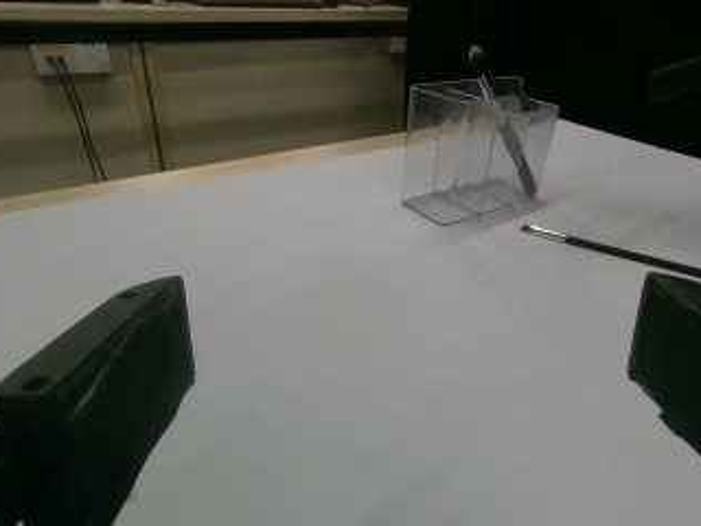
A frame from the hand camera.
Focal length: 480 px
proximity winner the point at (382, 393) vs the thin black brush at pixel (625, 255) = The point at (382, 393)
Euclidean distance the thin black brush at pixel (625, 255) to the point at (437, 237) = 14.2 cm
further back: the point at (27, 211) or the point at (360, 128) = The point at (360, 128)
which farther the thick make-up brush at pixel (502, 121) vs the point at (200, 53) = The point at (200, 53)
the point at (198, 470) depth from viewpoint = 19.2 cm
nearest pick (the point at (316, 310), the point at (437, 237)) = The point at (316, 310)
